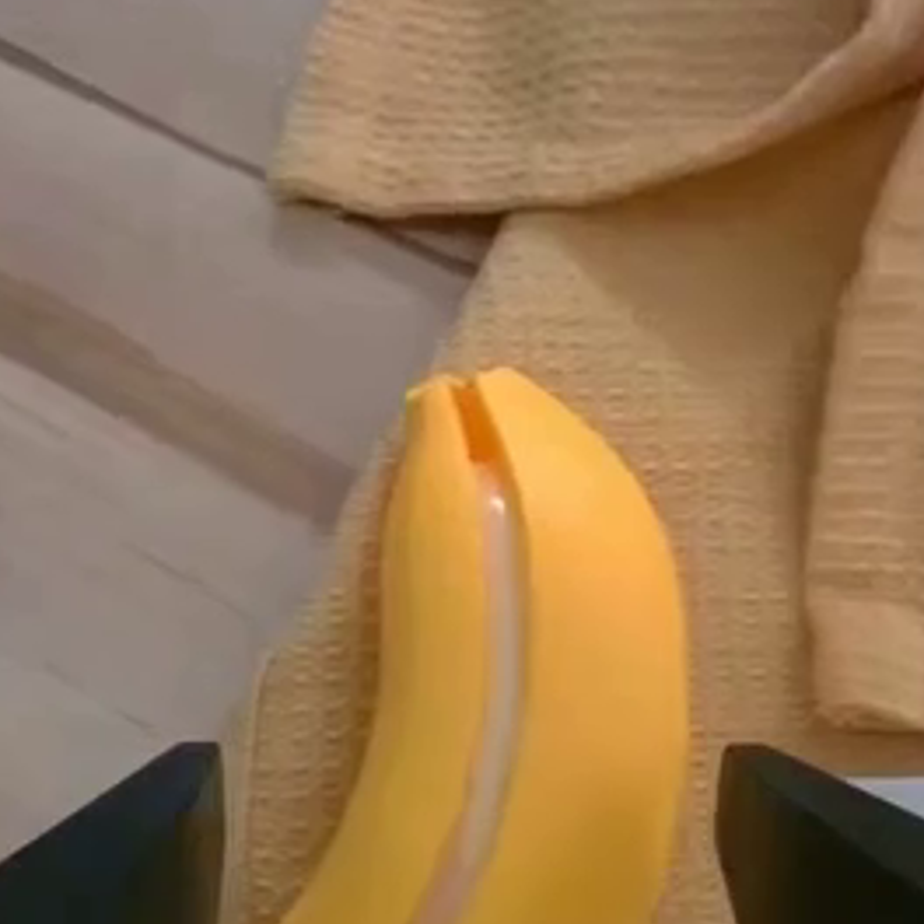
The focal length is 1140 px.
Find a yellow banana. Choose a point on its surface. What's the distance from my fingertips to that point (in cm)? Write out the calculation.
Where the fingertips would meet: pixel (503, 799), depth ~ 10.9 cm
Yellow banana: pixel (467, 796), depth ~ 11.4 cm
Forward = object depth - fingertip depth = 11.4 - 10.9 = 0.5 cm
Right of the fingertips ~ -0.3 cm
Down from the fingertips ~ 0.1 cm
Distance = sqrt(forward**2 + right**2 + down**2) = sqrt(0.5**2 + (-0.3)**2 + 0.1**2) = 0.6 cm
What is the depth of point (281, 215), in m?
0.174
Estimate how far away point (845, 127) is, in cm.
14.8
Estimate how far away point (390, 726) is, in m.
0.123
